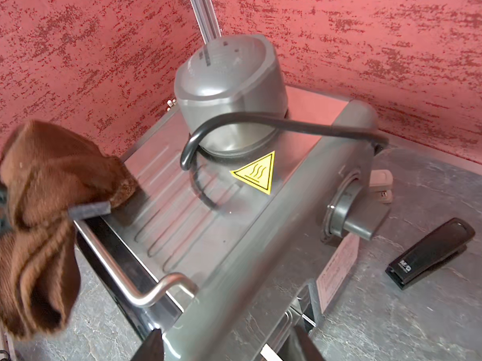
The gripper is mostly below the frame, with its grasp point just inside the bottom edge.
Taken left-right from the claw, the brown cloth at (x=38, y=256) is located 11.3 cm to the left.
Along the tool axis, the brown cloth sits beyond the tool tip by 6.6 cm.
